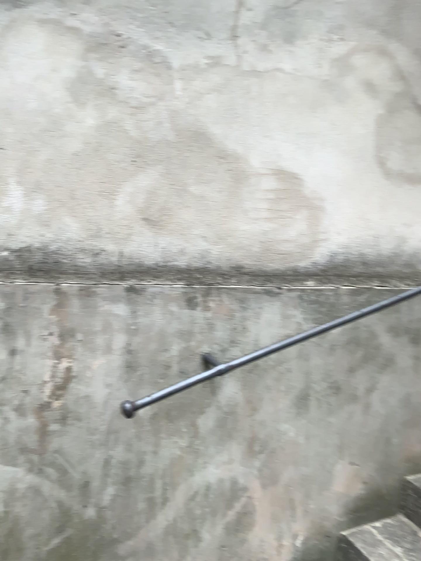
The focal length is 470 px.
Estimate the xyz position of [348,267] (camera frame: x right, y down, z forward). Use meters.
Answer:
(0.55, -0.03, 1.83)

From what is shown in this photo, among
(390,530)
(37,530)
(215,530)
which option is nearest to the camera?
(37,530)

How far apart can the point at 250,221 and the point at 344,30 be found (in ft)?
2.80

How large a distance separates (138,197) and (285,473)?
114 cm

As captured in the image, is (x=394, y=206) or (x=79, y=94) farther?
(x=394, y=206)

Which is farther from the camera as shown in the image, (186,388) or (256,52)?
(256,52)

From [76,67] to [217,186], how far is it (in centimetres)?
59

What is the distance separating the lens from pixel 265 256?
5.62ft

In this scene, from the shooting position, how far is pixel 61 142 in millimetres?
1455

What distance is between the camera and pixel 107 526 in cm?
151

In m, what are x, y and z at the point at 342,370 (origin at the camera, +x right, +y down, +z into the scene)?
(0.51, 0.37, 1.80)

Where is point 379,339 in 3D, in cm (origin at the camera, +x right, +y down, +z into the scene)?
(68, 26, 186)

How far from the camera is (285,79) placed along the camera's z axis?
174 centimetres

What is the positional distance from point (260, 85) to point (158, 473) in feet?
4.64

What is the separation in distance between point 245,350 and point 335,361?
384 mm

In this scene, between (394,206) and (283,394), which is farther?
(394,206)

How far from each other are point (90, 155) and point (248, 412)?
104 centimetres

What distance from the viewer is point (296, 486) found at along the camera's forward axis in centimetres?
175

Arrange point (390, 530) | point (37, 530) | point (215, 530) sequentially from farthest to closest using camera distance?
point (390, 530), point (215, 530), point (37, 530)

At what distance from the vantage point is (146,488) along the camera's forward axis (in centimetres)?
155

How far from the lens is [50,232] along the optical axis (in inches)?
56.7

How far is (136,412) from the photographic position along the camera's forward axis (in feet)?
5.01

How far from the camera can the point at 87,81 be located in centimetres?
148
